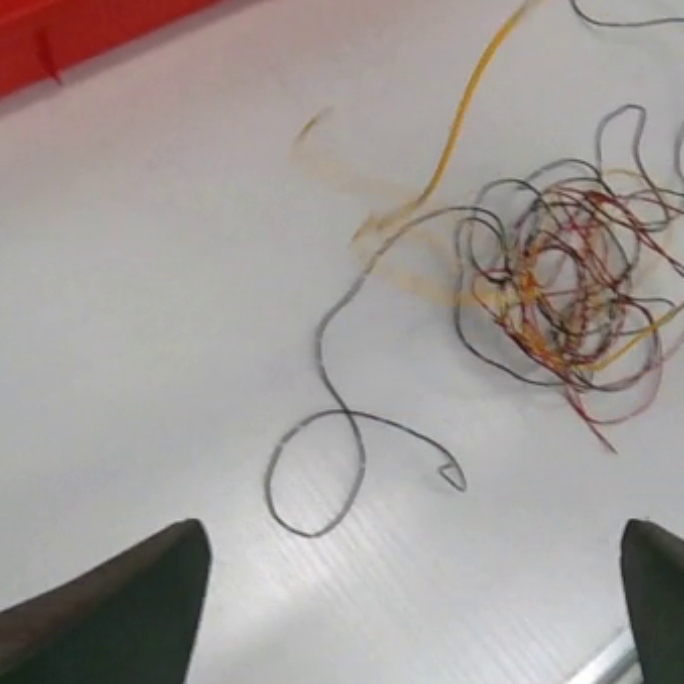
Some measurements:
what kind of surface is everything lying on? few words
a smooth white surface

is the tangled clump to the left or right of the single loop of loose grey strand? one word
Right

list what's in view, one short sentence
A tangle of grey, red and yellow threads or thin wires, a red plastic object at the top left, a bit of a shiny metallic edge at the bottom right, and two dark gripper fingers.

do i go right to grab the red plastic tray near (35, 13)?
No

